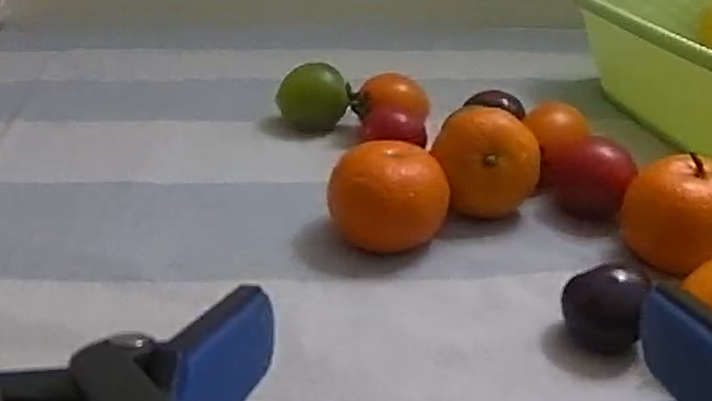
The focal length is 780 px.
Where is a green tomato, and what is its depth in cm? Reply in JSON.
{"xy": [313, 101], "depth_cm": 31.9}
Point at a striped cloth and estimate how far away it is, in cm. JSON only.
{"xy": [30, 195], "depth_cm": 25.2}
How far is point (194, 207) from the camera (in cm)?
25.9
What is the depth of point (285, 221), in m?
0.258
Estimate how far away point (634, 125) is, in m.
0.362
